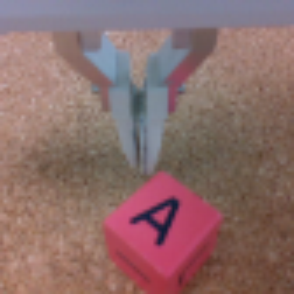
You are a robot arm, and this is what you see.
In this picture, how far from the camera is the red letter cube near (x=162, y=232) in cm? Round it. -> 15 cm
